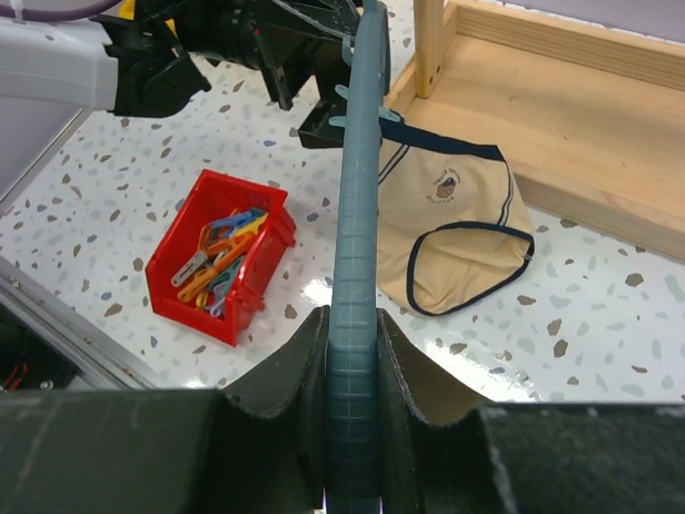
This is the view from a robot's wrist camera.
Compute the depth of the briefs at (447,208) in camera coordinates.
48.1 cm
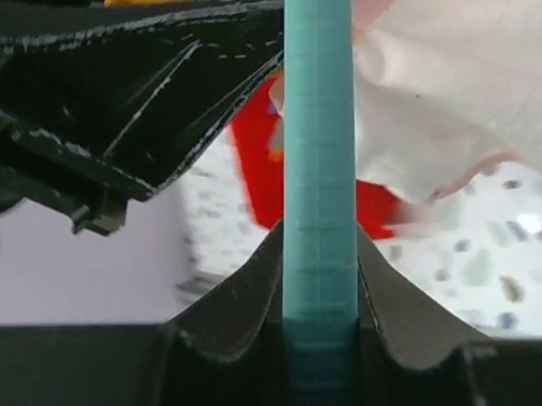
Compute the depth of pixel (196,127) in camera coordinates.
18.6 cm
